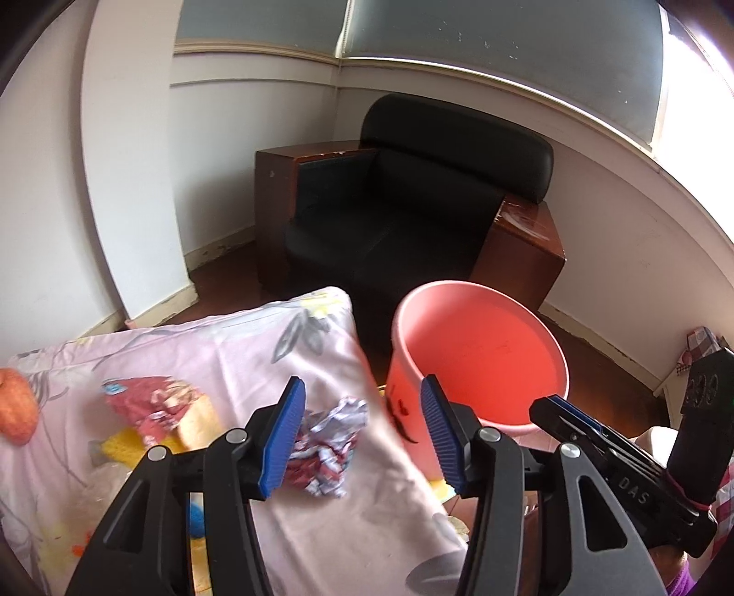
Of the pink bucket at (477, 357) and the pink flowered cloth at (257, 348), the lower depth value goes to the pink flowered cloth.
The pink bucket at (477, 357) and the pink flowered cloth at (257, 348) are 0.32 m apart.
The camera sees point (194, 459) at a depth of 0.06 m.
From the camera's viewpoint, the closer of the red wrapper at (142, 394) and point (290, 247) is the red wrapper at (142, 394).
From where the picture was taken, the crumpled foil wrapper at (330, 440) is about 0.20 m away.
